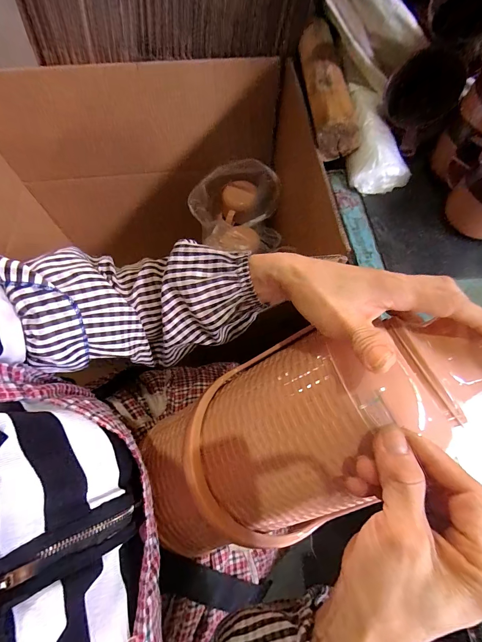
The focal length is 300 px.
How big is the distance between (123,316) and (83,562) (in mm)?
178

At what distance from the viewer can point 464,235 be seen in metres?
0.451

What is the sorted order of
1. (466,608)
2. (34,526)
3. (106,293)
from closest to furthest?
(466,608) → (34,526) → (106,293)

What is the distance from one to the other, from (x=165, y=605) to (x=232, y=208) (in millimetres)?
768

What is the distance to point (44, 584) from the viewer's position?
0.537 feet

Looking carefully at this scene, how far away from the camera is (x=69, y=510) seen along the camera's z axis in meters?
0.186

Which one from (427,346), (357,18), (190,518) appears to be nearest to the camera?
(427,346)

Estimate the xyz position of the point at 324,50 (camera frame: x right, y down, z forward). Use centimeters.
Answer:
(14.8, -47.6, 52.5)

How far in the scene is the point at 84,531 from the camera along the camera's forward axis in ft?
0.610

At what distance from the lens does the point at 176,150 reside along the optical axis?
0.780 meters

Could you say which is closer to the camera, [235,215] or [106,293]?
[106,293]

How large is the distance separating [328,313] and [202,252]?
0.128 metres

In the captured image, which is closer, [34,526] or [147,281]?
[34,526]

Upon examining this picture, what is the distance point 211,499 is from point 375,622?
15.1cm

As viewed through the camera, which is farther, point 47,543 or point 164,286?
point 164,286

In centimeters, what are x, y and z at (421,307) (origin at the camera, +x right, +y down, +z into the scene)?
(12.9, -1.0, 21.3)

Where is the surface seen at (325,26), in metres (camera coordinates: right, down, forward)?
(0.143, -0.499, 0.506)

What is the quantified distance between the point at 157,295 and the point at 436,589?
28.3 cm

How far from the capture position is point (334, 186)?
0.506 meters

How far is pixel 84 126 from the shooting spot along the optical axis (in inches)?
27.96

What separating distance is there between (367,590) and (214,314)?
0.210 meters

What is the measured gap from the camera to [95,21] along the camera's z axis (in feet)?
2.626

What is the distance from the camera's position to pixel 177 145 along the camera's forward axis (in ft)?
2.530
